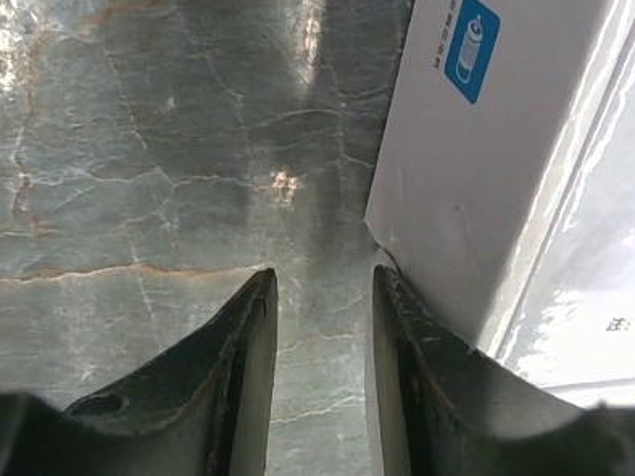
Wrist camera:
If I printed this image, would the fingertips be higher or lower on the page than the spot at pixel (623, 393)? higher
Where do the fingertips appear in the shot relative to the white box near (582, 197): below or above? below
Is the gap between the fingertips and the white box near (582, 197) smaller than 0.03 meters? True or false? false
